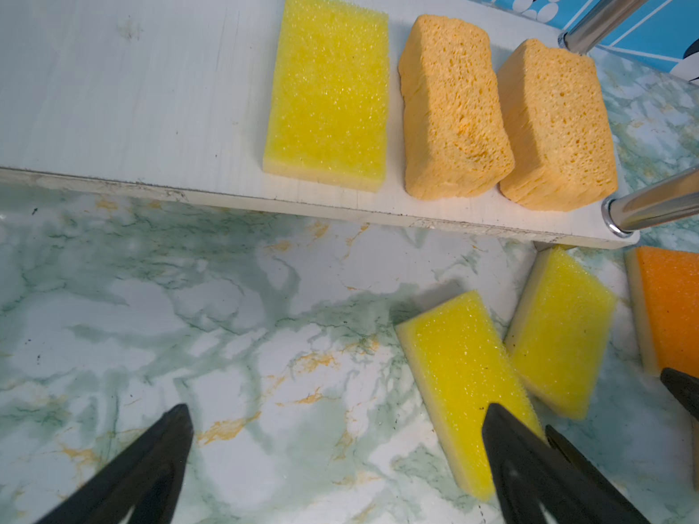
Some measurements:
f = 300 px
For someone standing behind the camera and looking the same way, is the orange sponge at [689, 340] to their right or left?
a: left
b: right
b: right
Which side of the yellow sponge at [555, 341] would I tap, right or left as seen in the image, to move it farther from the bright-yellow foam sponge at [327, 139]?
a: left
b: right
a: left
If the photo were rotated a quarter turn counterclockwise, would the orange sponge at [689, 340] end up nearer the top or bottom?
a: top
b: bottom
a: top
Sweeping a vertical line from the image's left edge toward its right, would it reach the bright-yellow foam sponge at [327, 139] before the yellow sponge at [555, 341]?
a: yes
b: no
a: yes
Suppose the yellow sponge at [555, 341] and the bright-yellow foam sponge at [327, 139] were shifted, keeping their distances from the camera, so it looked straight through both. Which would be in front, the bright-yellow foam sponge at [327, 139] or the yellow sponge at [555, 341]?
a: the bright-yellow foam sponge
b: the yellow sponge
a: the bright-yellow foam sponge
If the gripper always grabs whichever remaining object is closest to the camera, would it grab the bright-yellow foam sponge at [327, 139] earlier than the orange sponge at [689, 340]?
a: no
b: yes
b: yes
